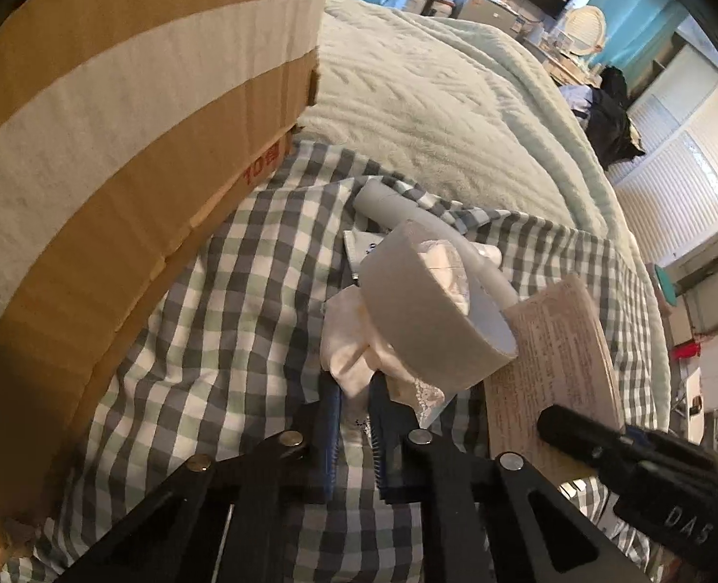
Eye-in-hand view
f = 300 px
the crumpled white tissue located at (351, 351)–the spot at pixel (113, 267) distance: 86 mm
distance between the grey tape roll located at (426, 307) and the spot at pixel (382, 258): 26 mm
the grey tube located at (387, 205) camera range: 176 mm
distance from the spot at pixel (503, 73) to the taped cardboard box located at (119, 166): 552 mm
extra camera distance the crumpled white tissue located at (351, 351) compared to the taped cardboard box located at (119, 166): 59 mm
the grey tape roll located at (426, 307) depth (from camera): 96 mm
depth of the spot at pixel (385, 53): 296 mm
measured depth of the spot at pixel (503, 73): 360 mm
